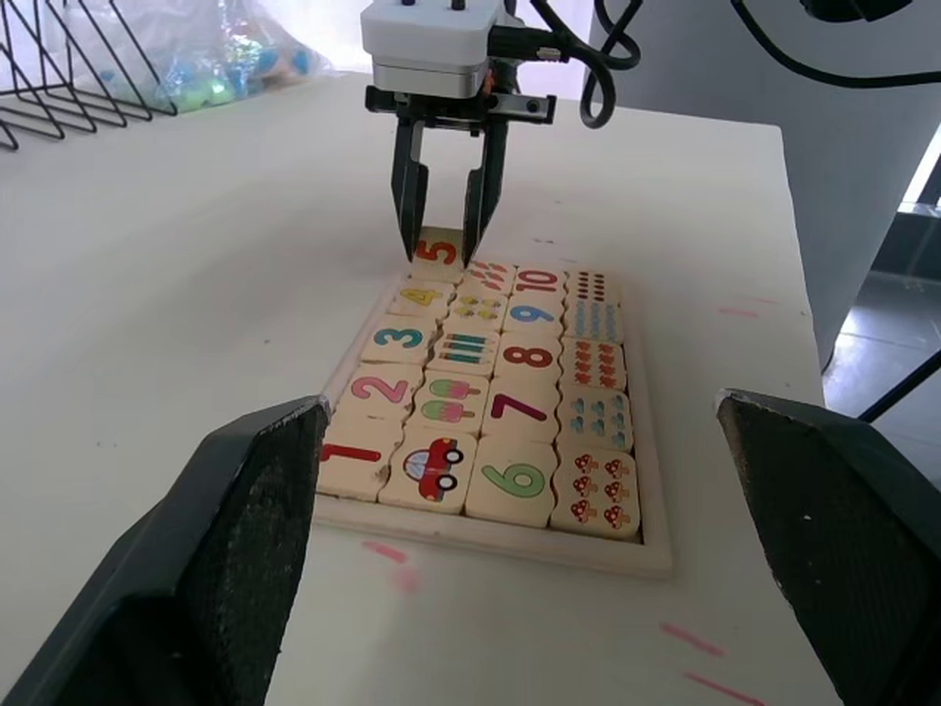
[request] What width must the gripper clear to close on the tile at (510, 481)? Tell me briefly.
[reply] I'd estimate 2.7cm.
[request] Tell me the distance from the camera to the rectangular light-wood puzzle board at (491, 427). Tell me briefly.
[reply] About 21.8cm.
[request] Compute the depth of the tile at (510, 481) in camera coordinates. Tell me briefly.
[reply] That's 19.6cm.
